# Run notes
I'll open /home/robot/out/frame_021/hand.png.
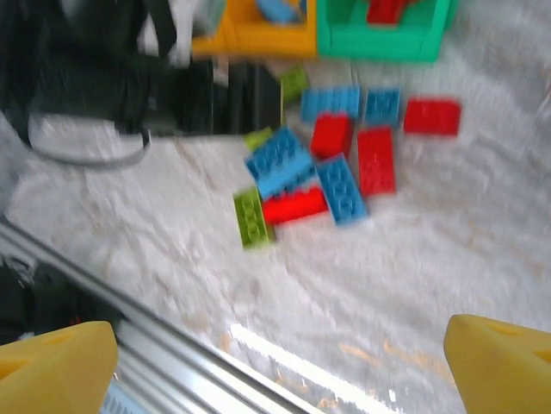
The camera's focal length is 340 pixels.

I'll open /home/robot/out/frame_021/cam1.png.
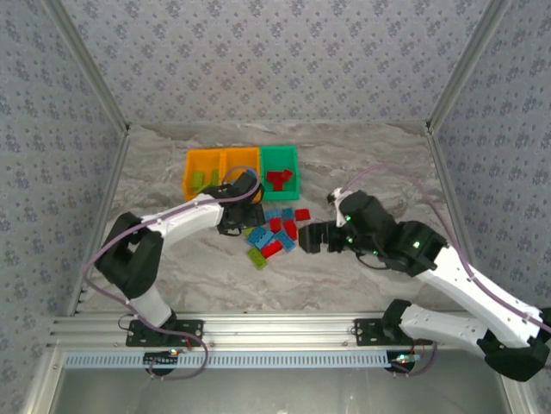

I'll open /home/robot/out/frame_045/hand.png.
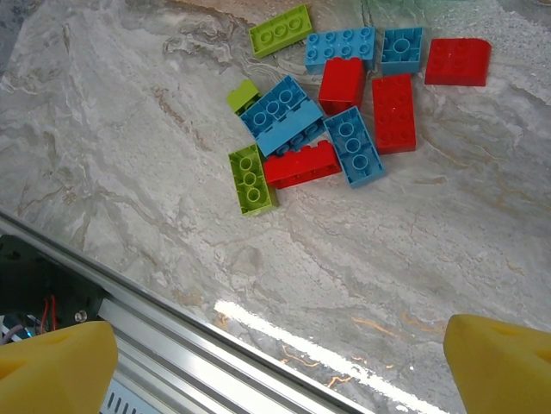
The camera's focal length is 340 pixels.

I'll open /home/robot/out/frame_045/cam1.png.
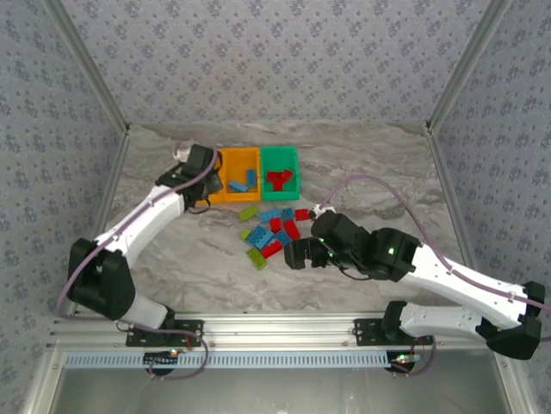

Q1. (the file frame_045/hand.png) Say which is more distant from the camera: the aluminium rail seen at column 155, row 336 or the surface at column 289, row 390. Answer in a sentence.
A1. As for the aluminium rail seen at column 155, row 336 and the surface at column 289, row 390, the farther away is the aluminium rail seen at column 155, row 336.

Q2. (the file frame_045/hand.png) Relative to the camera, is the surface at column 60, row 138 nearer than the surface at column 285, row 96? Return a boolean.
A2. false

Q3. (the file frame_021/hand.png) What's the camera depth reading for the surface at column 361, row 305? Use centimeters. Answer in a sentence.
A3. The scene depth at the surface at column 361, row 305 is 31.6cm.

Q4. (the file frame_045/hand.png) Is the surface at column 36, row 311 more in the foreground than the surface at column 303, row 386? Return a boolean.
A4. false

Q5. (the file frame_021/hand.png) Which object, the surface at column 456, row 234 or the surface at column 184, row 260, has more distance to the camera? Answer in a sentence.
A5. Seen from the camera, of the surface at column 456, row 234 and the surface at column 184, row 260 the further one is the surface at column 184, row 260.

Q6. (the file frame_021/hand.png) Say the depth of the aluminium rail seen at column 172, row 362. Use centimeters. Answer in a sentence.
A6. The distance from the camera to the aluminium rail seen at column 172, row 362 is 38.9cm.

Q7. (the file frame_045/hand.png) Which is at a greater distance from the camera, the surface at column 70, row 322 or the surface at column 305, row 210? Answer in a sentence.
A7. Comparing the surface at column 70, row 322 with the surface at column 305, row 210, the object at greater depth is the surface at column 70, row 322.

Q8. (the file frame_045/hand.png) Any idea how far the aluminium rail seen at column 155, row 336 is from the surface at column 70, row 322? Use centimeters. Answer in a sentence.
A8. Between the aluminium rail seen at column 155, row 336 and the surface at column 70, row 322, the distance is 11.2cm.

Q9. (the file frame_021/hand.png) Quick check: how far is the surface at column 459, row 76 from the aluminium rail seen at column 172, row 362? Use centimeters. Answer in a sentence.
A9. The 3D distance between the surface at column 459, row 76 and the aluminium rail seen at column 172, row 362 comes to 43.5cm.

